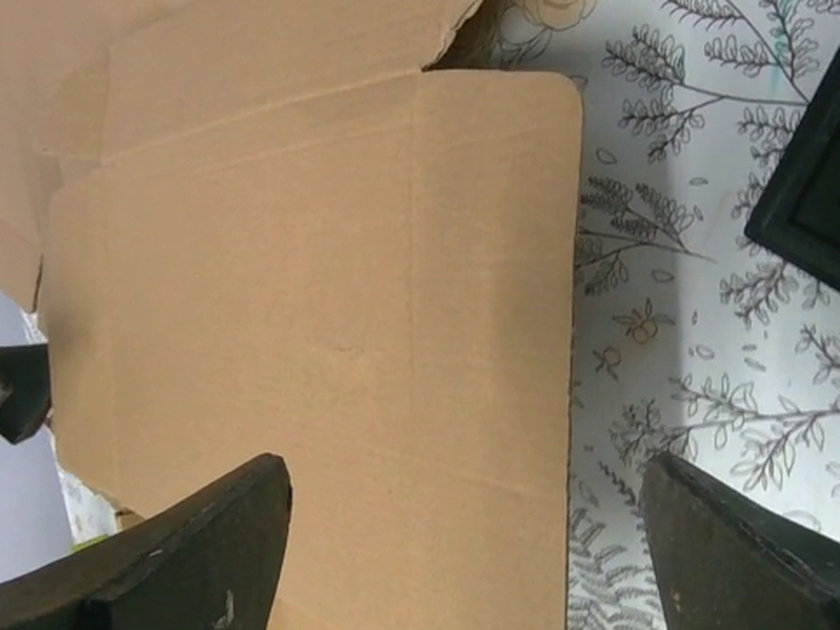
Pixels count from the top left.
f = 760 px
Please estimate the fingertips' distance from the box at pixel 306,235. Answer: Around 12.8 centimetres to the box at pixel 306,235.
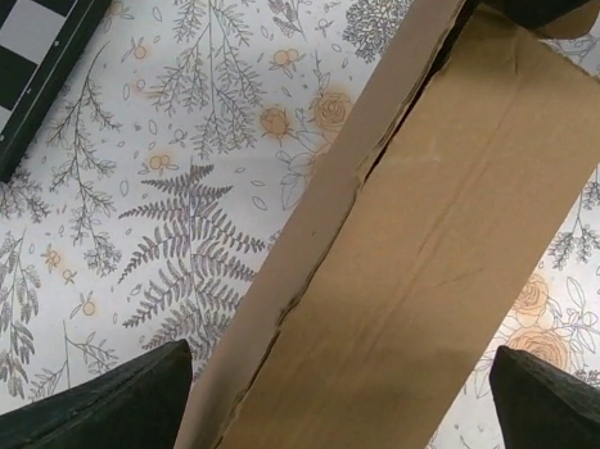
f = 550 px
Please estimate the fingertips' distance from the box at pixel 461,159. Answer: Around 7.1 centimetres to the box at pixel 461,159.
